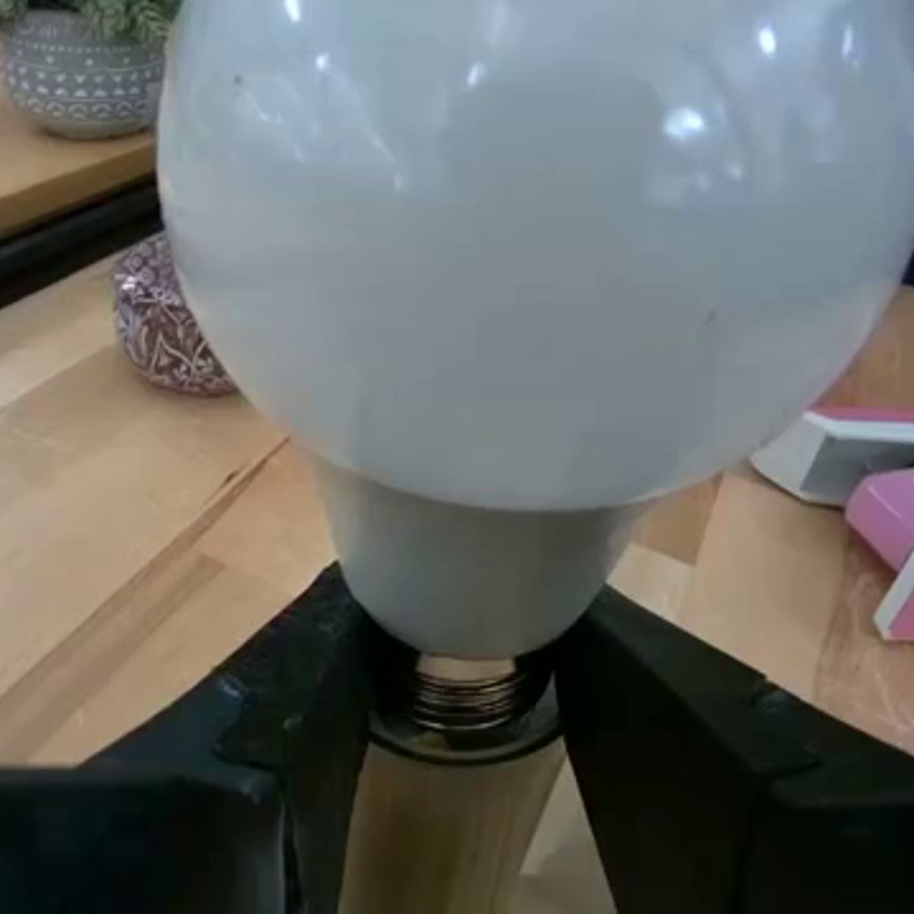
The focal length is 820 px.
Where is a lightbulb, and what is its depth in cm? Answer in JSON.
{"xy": [542, 280], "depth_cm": 5.3}
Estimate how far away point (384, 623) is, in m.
0.090
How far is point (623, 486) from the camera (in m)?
0.062
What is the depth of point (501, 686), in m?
0.095
